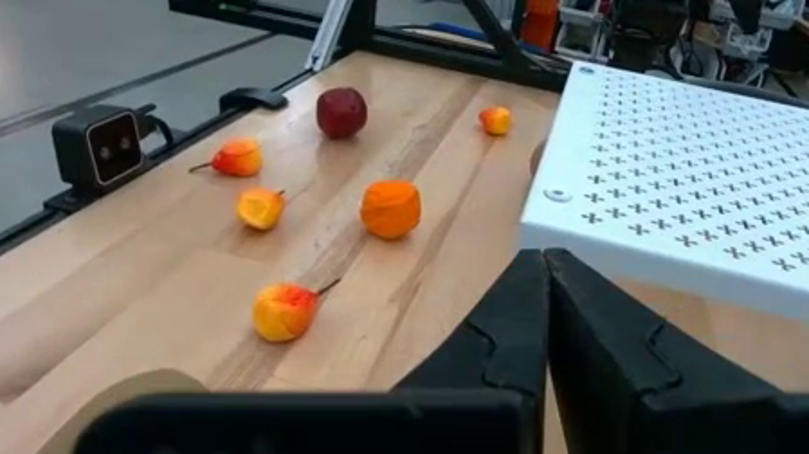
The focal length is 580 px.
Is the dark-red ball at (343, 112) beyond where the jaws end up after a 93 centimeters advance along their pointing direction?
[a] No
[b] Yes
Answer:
a
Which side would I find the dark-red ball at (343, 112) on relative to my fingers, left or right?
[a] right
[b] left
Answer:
b
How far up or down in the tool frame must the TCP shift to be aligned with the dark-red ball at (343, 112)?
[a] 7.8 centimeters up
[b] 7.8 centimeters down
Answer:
b
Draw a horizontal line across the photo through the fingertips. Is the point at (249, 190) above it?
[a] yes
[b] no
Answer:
a
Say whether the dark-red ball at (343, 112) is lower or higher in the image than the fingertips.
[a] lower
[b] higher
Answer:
b
